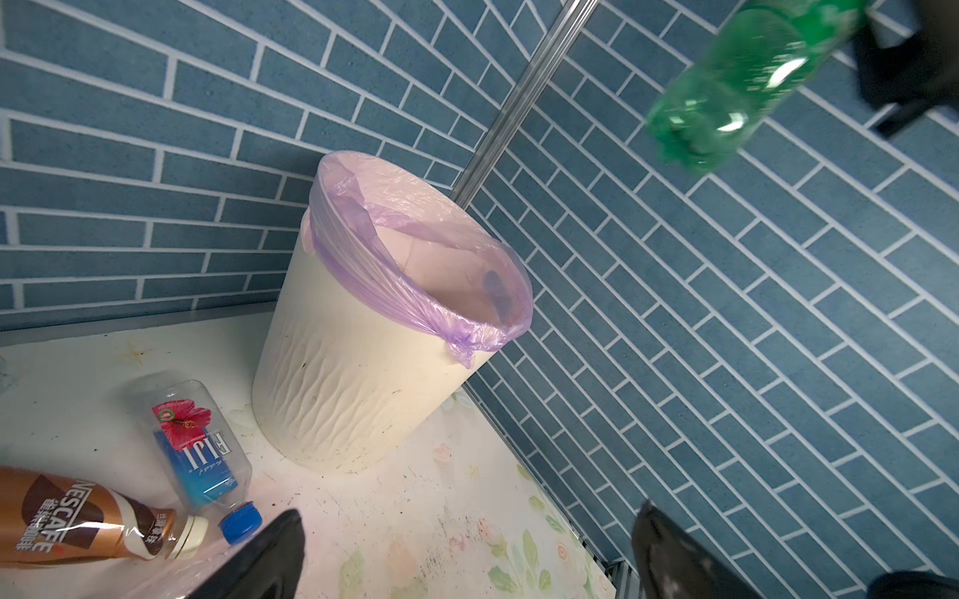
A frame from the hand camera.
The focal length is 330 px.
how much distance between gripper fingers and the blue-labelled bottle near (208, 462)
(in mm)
346 millimeters
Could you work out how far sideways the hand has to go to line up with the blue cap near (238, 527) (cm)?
left by 21.6 centimeters
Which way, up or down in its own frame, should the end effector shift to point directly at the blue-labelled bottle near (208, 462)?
down
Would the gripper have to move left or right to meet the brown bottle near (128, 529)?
left
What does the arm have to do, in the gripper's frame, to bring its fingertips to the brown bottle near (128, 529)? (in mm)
left by 276 millimeters, down by 173 millimeters, forward by 118 millimeters
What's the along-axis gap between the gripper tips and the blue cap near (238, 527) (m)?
0.148 meters
